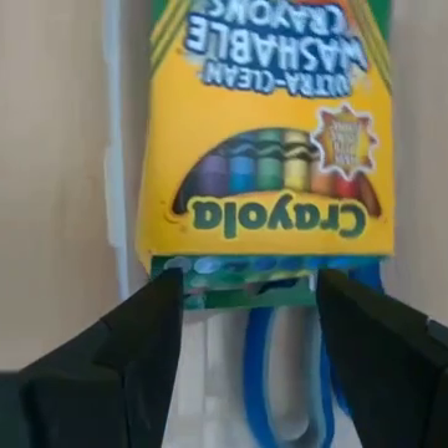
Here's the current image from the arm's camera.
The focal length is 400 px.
Q1. In the image, should the blue-handled scissors @ 288,361 move up or down to reach the yellow-green printed crayon box @ 268,125?
A1. Up.

Q2. To align with the stationary gripper, must the blue-handled scissors @ 288,361 move right? Answer yes or no.
A2. No.

